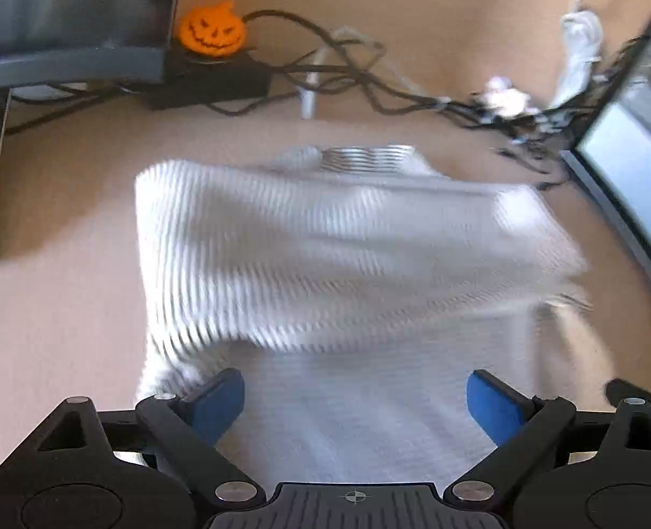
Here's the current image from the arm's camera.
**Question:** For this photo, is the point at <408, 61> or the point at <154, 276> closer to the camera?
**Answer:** The point at <154, 276>.

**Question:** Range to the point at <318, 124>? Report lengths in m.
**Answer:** 0.330 m.

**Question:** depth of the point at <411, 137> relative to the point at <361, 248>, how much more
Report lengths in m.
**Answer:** 0.150 m.

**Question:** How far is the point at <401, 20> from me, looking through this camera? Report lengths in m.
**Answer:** 0.342 m.

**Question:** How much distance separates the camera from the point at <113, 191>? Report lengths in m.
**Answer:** 0.229 m.

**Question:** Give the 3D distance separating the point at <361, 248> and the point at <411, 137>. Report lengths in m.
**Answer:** 0.197 m.

